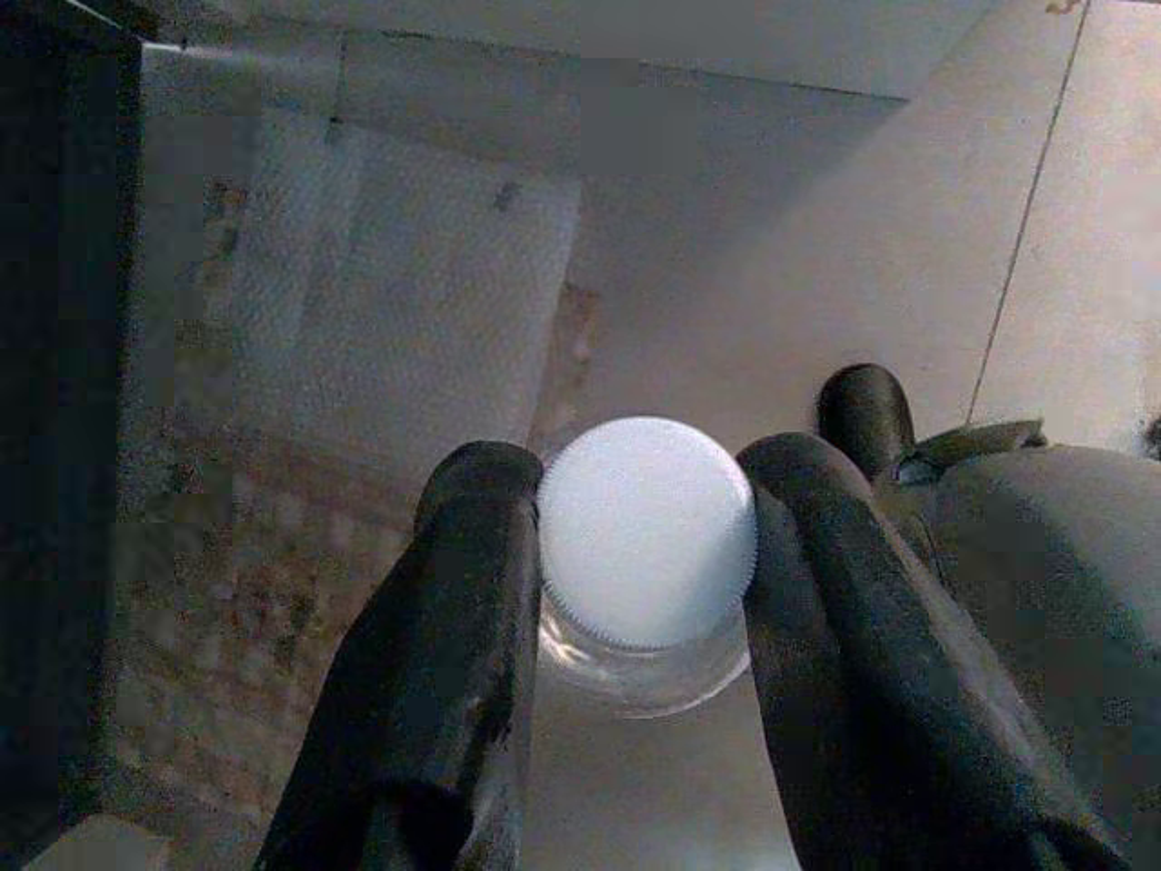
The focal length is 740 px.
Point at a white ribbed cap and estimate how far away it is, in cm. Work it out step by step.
Pixel: (646, 503)
Opposite edges: (647, 418), (647, 646)
Span in pixels = 646 - 418 = 228 px
Physical span ≈ 2.6 cm
Distance = focal length * physical span / span in pixels = 740 * 2.6 / 228 = 8.4 cm
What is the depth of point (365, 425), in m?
0.665
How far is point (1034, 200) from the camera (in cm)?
55.4
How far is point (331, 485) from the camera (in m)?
0.681
